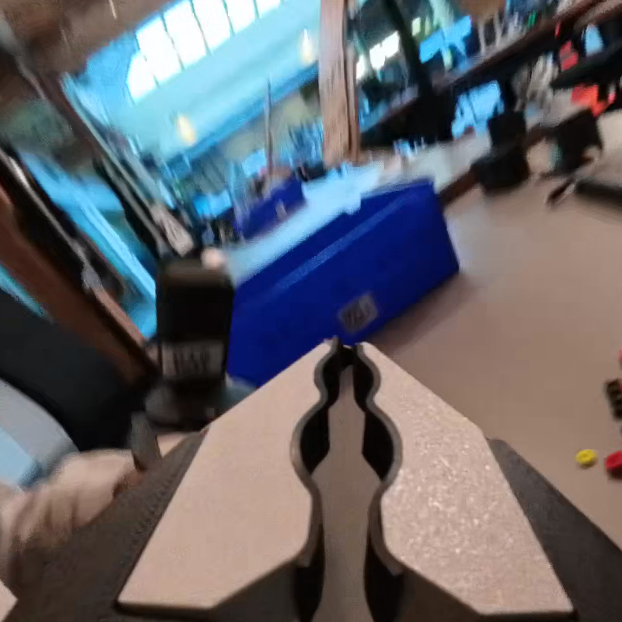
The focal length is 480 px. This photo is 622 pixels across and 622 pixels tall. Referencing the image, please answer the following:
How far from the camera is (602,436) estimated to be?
9.04 inches

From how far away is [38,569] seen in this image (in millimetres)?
377

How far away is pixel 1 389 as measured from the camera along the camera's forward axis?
435.5cm

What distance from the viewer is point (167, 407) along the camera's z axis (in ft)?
0.977

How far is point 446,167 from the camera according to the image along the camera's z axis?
0.978 meters

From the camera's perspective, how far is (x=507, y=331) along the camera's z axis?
1.227 feet
